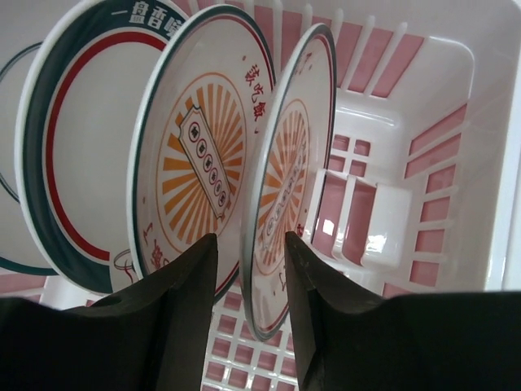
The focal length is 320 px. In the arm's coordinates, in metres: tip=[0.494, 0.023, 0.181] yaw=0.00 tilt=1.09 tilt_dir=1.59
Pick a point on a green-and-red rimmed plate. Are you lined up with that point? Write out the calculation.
Green-and-red rimmed plate: at (81, 138)
Where the gripper would land, going straight down: (250, 239)
Offset right in the image ≈ -0.084 m
Offset up in the image ≈ 0.050 m
Image right, in the arm's axes = (cos(yaw), sin(yaw)) = (cos(0.00), sin(0.00)) = (1.000, 0.000)
Image up, in the arm's axes = (-sin(yaw), cos(yaw)) = (0.000, 1.000)
Move = offset right × image right + offset up × image up = -0.084 × (1.000, 0.000) + 0.050 × (0.000, 1.000) = (-0.084, 0.050) m
New position = tip + move = (0.494, 0.023) + (-0.084, 0.050) = (0.410, 0.073) m
Distance to move = √((-0.084)² + 0.050²) = 0.098 m
Lined up (within 0.02 m)? 0.098 ≥ 0.02, so no
